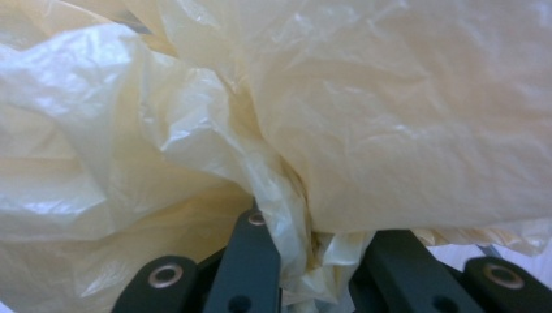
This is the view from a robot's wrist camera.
I'm trying to tell which is farther from the camera, the surface at (143, 158) or the surface at (371, 235).
=> The surface at (143, 158) is further.
Let me know the depth of the surface at (345, 252). (Unit: inches)
=> The surface at (345, 252) sits about 2.8 inches away.
Is it more than 1 inch from the camera to the surface at (301, 131)?
=> yes
How far away from the viewer does the surface at (404, 252) sit (inches)?
=> Depth: 2.6 inches.
Give me the range from the camera to the surface at (363, 268). (Unit: inches)
=> Roughly 2.9 inches from the viewpoint.
Estimate the distance between the camera and the surface at (229, 262). (Unit: inches)
=> The camera is 2.4 inches from the surface at (229, 262).
